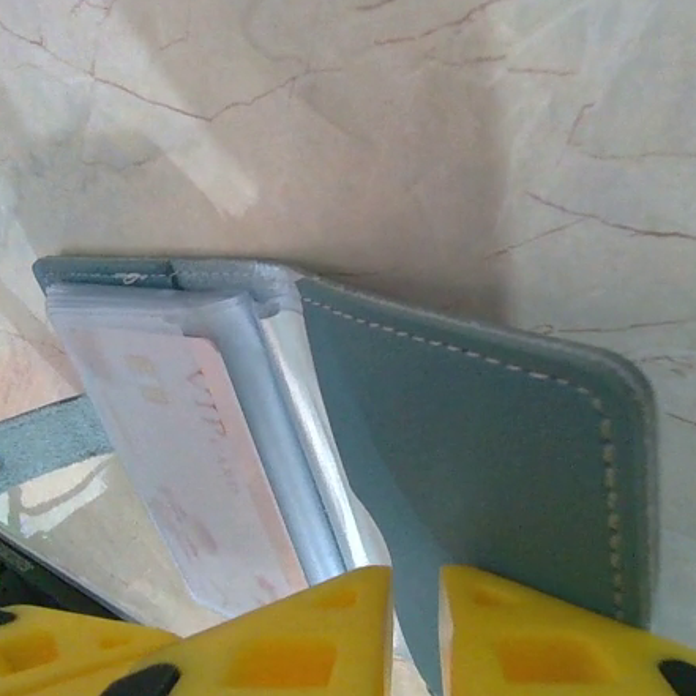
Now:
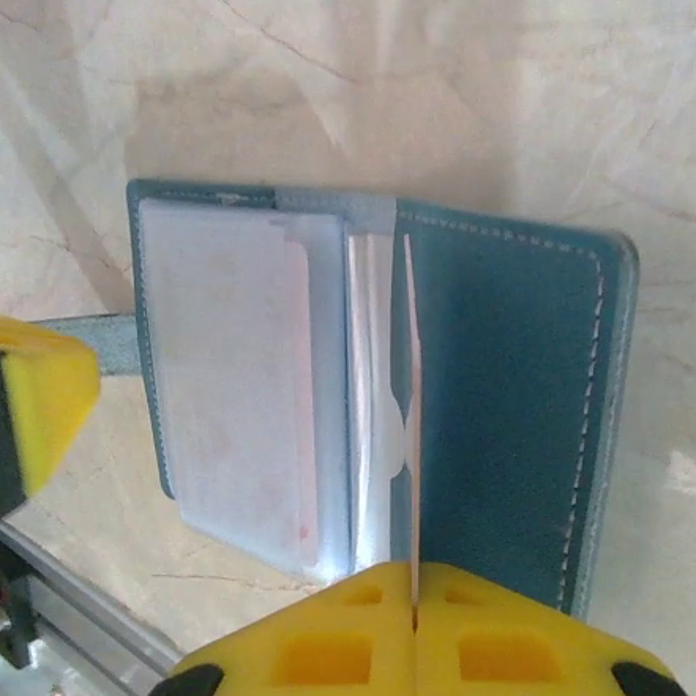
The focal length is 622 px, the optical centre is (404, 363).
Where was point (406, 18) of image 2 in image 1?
[229, 24]
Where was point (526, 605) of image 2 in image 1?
on the gripper
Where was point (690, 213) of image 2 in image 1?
[662, 228]
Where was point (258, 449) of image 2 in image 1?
[245, 539]
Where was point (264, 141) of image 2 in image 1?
[142, 204]
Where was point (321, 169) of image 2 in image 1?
[208, 228]
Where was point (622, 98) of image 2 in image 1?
[527, 79]
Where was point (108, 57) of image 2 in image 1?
out of view
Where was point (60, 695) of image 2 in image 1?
out of view
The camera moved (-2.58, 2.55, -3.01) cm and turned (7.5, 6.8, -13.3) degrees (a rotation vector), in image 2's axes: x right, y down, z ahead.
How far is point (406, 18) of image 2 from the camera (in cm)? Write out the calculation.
Match in image 1: (229, 24)
Lens distortion: small
Corrected for the turn = (229, 24) rotated by (-7.5, -6.8, 13.3) degrees = (233, 76)
Parallax in x = 233 - 406 = -173 px
Pixels from centre = 233 - 404 = -171 px
Depth = (focal length * move right - pixels from centre * move ahead) / parallax = (622 * (-2.58) - (-171) * (-3.01)) / (-173) = (-1604.76 - 514.71) / (-173) = -2119.47 / (-173) = 12.3 cm
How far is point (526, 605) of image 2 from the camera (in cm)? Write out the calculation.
Match in image 1: it moves with the camera, so can't triangulate
Estimated depth: about 7.5 cm
